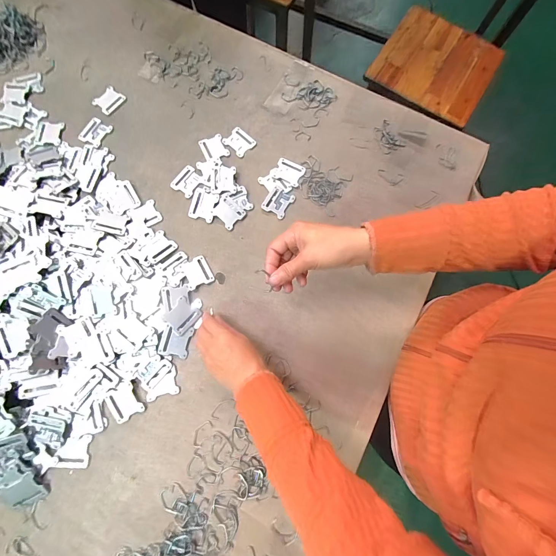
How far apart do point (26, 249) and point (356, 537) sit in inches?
21.76

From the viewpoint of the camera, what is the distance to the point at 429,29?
33.41 inches

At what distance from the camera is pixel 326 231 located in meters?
0.328

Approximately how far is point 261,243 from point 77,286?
0.298 metres

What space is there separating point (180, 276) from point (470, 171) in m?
0.560

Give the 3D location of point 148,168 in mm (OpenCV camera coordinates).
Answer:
(-235, -199, 539)

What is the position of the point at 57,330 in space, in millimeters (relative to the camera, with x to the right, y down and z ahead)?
(-330, 78, 444)

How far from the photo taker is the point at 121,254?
47.4 centimetres

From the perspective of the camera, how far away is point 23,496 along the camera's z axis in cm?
41.5

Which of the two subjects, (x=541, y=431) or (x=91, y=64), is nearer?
(x=541, y=431)

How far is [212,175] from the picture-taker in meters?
0.517

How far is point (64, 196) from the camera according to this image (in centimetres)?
50.9

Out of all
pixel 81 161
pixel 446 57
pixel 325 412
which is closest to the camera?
pixel 325 412

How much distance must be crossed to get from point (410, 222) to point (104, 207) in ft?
1.583

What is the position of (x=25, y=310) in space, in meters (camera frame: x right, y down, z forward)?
(-0.377, 0.048, 0.443)

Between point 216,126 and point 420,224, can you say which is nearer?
point 420,224

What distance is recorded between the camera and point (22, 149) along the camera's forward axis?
0.534 meters

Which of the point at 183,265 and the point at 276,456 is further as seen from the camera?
the point at 183,265

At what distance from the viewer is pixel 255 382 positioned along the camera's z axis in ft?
1.188

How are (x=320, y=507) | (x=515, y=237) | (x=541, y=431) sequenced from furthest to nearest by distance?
(x=515, y=237) → (x=320, y=507) → (x=541, y=431)

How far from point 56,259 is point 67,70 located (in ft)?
1.302

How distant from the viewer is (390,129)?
1.866ft

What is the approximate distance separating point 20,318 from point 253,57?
2.063 ft
